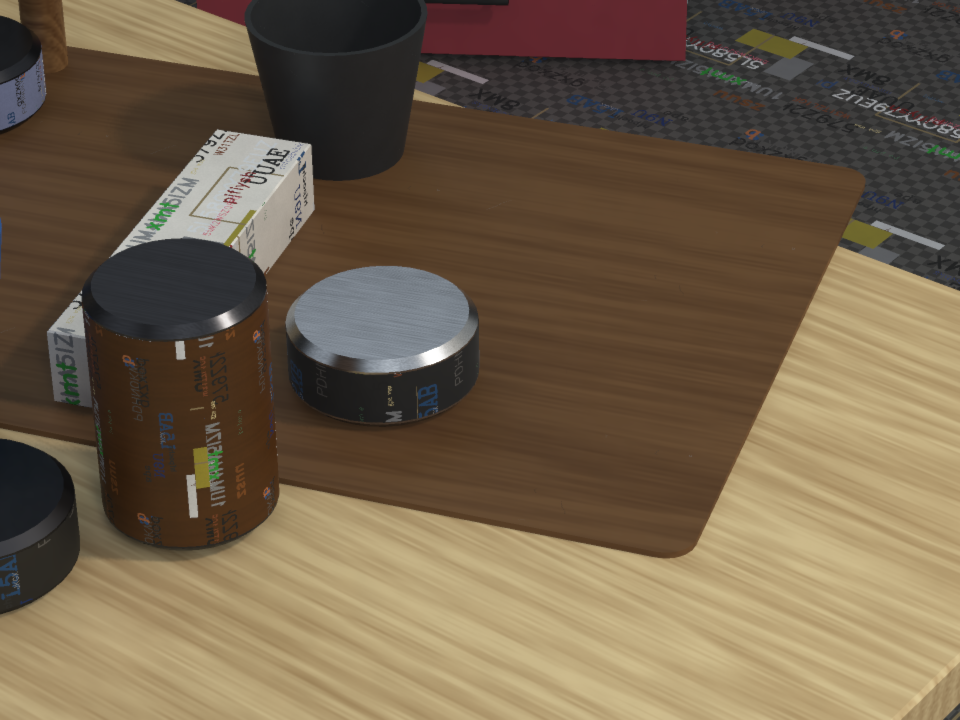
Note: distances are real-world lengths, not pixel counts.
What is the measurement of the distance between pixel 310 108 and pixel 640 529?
0.325 meters

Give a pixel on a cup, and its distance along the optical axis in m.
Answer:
[339,88], 1.424 m

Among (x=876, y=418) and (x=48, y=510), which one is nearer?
(x=48, y=510)

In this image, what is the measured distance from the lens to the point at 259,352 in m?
1.180

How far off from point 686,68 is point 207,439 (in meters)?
1.958

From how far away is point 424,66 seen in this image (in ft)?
10.145

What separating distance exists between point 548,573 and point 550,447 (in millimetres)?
85

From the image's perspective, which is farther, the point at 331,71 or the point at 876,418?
the point at 331,71

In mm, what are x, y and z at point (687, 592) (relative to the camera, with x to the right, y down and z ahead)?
(84, 94, 1189)

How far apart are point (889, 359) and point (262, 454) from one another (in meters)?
0.303

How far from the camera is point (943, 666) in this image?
3.767ft

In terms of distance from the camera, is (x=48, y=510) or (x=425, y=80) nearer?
(x=48, y=510)

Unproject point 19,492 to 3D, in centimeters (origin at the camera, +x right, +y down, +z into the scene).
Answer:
(-18.6, 5.4, 119.3)

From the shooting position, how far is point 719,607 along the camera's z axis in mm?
1181

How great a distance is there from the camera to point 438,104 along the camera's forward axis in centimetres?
152.9

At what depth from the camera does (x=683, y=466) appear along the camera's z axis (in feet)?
4.124

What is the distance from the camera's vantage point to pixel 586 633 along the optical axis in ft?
3.833

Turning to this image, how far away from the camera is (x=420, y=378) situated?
127.0 centimetres
